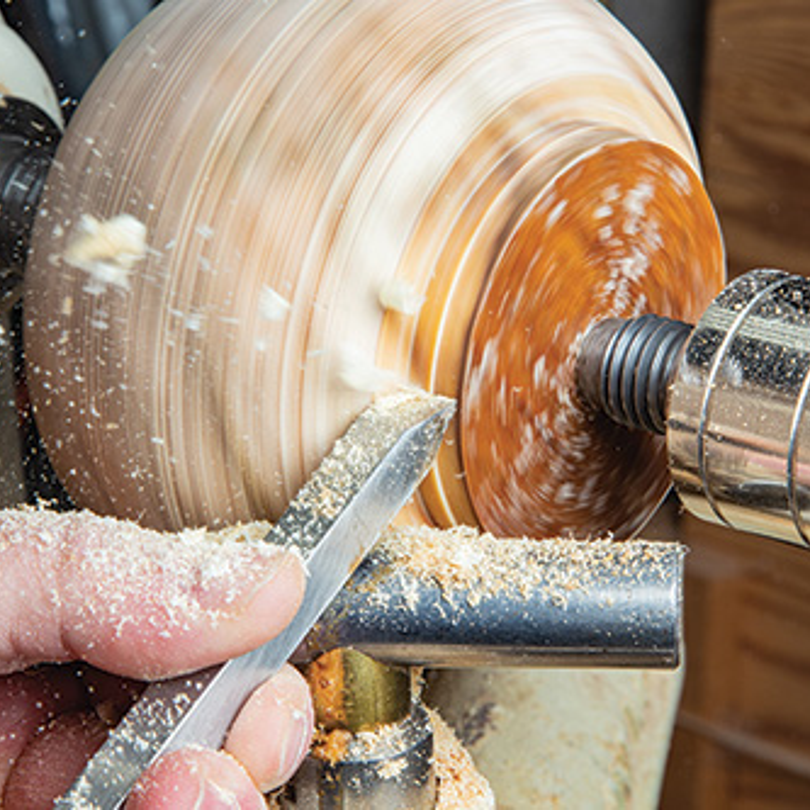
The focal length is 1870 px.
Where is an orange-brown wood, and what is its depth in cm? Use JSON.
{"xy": [543, 324], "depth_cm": 39.7}
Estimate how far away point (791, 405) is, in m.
0.370
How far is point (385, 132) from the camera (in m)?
0.379
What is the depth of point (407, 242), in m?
0.378
